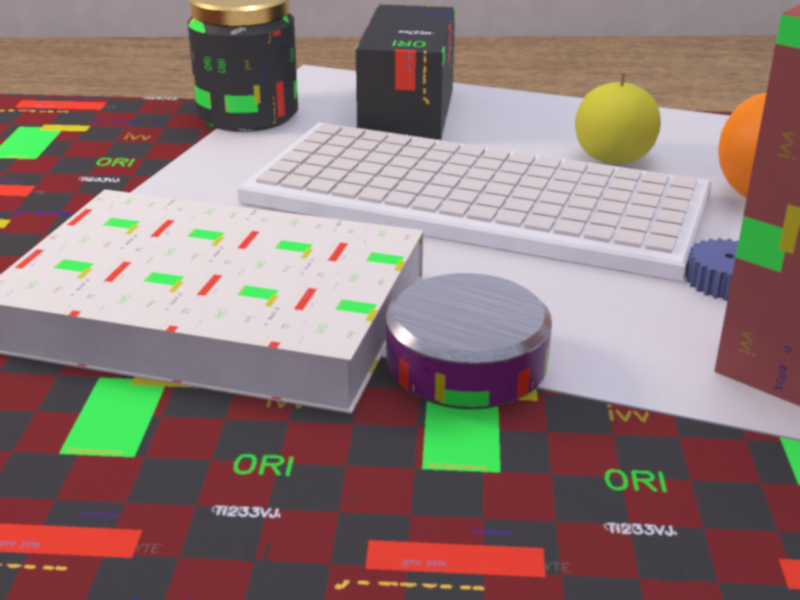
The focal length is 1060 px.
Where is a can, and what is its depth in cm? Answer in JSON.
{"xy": [468, 340], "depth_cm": 51.7}
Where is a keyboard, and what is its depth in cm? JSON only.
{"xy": [489, 198], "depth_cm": 69.9}
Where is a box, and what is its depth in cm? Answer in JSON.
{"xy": [406, 70], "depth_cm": 79.6}
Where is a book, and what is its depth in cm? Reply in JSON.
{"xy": [212, 297], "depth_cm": 55.8}
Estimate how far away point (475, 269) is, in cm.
65.1
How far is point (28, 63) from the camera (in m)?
2.975
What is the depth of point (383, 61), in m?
0.795
